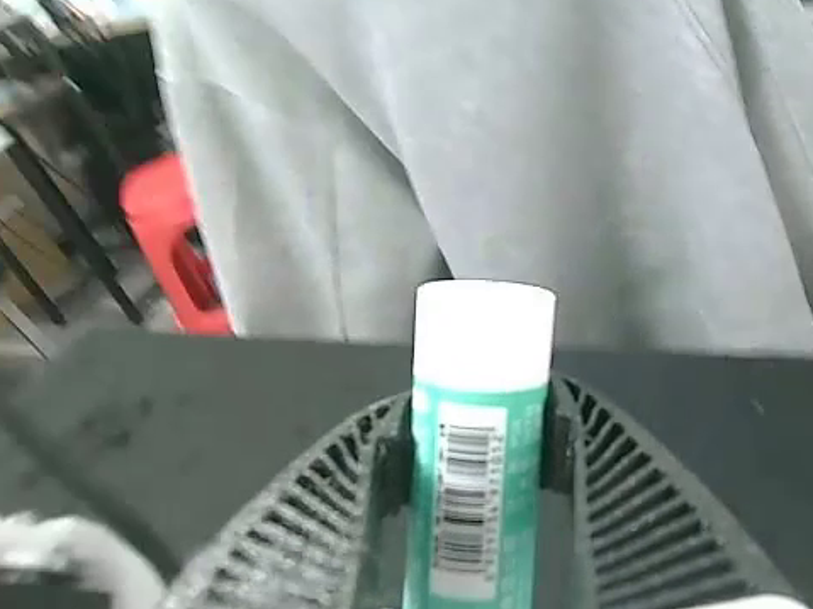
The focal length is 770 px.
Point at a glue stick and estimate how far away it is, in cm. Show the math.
Pixel: (481, 328)
Opposite edges: (413, 484), (538, 493)
Span in the image = √((538 − 413)² + (493 − 484)²) = 125 px
Real span ≈ 2.1 cm
Distance from the camera = focal length × real span ÷ span in the image = 770 × 2.1 ÷ 125 = 12.9 cm
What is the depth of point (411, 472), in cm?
12.9
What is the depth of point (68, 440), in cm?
58.1
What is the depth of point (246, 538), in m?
0.096
